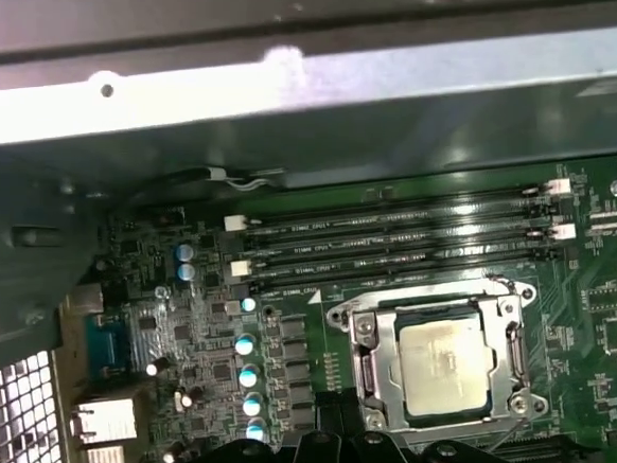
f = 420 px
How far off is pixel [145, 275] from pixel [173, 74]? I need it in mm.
164 mm

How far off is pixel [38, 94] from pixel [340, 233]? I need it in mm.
157 mm

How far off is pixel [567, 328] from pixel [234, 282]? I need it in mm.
164 mm

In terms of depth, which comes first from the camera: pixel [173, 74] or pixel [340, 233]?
pixel [173, 74]

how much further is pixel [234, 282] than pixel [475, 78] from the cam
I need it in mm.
140 mm

